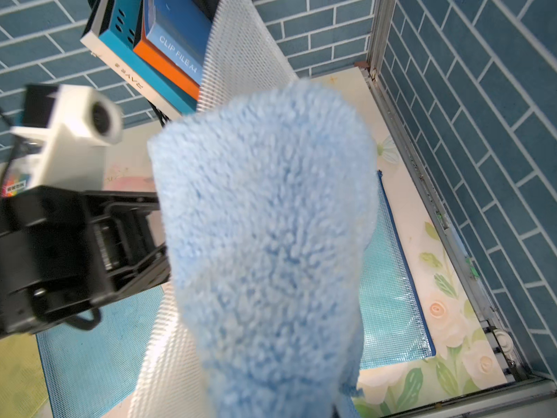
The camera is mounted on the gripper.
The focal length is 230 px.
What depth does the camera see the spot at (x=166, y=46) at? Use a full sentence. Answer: The z-distance from the camera to the spot at (x=166, y=46) is 33.9 cm.
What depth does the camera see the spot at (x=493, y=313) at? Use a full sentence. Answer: The z-distance from the camera to the spot at (x=493, y=313) is 42.6 cm.
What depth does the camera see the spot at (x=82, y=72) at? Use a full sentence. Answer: The z-distance from the camera to the spot at (x=82, y=72) is 58.4 cm.
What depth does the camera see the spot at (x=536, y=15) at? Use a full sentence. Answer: The z-distance from the camera to the spot at (x=536, y=15) is 26.9 cm.
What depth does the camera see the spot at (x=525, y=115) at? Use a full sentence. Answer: The z-distance from the camera to the spot at (x=525, y=115) is 30.2 cm.
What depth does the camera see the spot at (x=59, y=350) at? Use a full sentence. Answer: The z-distance from the camera to the spot at (x=59, y=350) is 46.1 cm.
